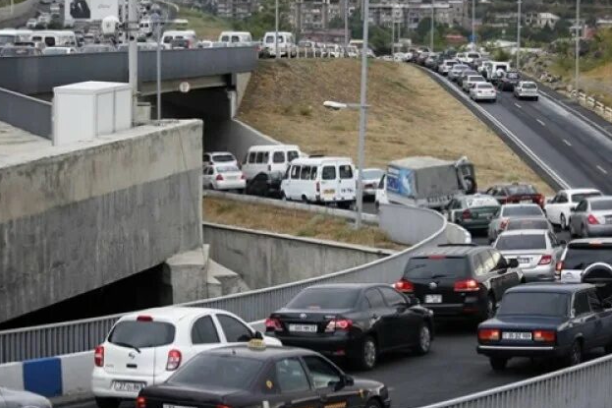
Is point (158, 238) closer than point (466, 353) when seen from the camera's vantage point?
No

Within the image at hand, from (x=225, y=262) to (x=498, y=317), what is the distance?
89.1 ft

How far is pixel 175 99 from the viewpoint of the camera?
257 feet

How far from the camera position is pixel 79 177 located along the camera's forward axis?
1413 inches

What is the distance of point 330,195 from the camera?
58.7m

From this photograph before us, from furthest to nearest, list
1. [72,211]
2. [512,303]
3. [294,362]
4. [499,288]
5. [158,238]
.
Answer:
[158,238]
[72,211]
[499,288]
[512,303]
[294,362]

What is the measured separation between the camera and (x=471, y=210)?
49890mm

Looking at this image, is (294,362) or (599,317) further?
(599,317)

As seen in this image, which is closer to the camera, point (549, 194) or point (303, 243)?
point (303, 243)

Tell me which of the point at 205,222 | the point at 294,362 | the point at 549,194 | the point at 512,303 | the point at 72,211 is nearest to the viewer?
the point at 294,362

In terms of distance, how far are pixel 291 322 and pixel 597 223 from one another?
859 inches

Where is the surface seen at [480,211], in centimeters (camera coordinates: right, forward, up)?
(520, 4992, -23)

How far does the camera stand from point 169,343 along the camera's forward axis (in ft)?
67.5

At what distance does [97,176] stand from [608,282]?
12.9 metres

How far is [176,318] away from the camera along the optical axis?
2091 centimetres

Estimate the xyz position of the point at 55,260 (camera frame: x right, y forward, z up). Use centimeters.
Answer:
(-508, 3417, -113)

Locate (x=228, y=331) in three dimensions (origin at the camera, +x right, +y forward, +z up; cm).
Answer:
(-99, 2149, -163)

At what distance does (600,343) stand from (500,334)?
76.2 inches

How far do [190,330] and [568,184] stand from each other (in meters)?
50.4

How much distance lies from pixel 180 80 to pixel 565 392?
5376 cm

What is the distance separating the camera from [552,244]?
38.0m

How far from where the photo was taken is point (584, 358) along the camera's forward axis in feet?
81.2

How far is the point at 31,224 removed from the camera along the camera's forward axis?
32.9 m
